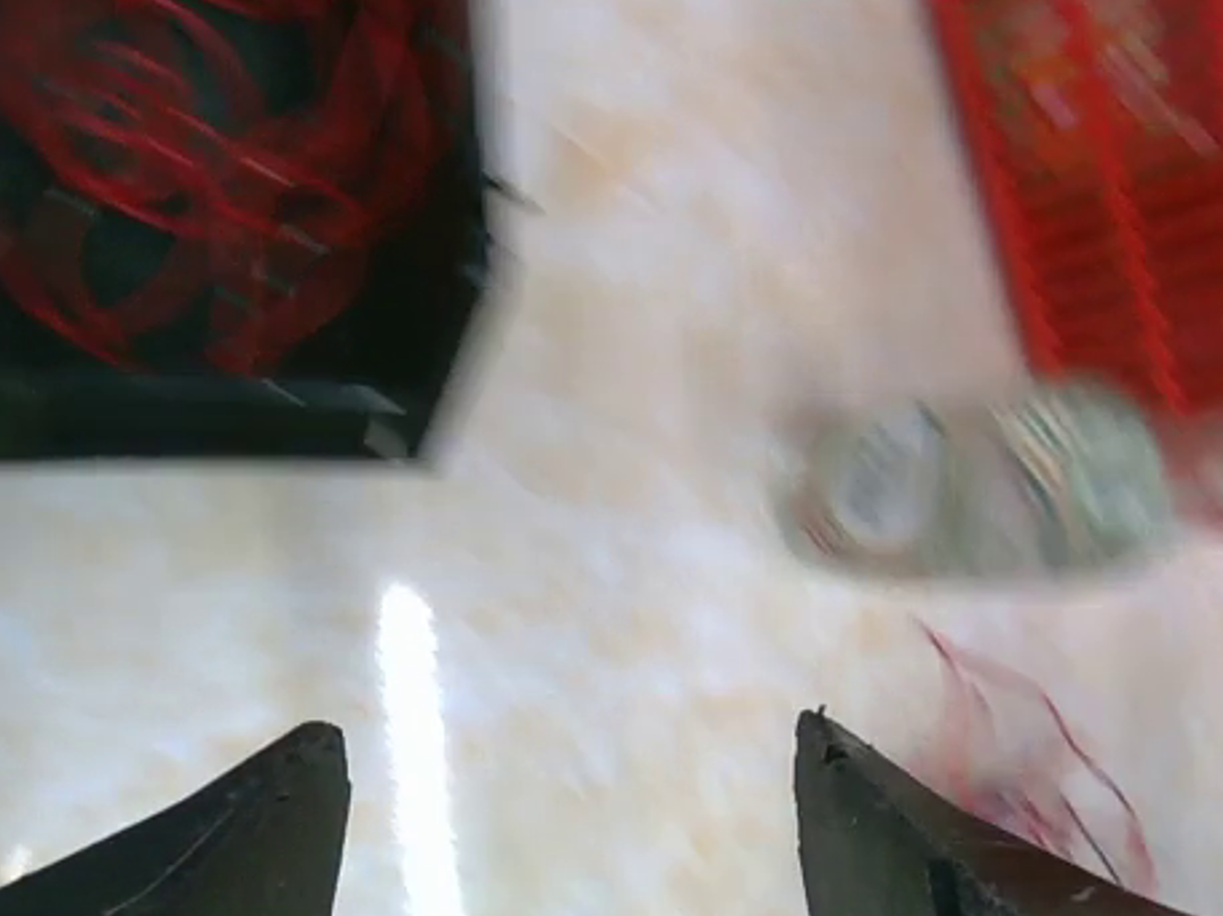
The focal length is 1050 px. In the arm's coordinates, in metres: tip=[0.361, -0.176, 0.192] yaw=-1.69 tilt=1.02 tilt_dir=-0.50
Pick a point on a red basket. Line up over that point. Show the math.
Red basket: pixel (1184, 127)
Where the gripper would land: (258, 696)
Error right in the image ≈ 0.297 m
Error up in the image ≈ 0.199 m
Image right, in the arm's axes = (cos(yaw), sin(yaw)) = (cos(-1.69), sin(-1.69)) = (-0.119, -0.993)
Image up, in the arm's axes = (-sin(yaw), cos(yaw)) = (0.993, -0.119)
Move = error right × image right + error up × image up = 0.297 × (-0.119, -0.993) + 0.199 × (0.993, -0.119) = (0.162, -0.319) m
New position = tip + move = (0.361, -0.176) + (0.162, -0.319) = (0.523, -0.495) m
Distance to move = √(0.162² + (-0.319)²) = 0.358 m
Lined up before the move (within 0.02 m)? 0.358 ≥ 0.02, so no
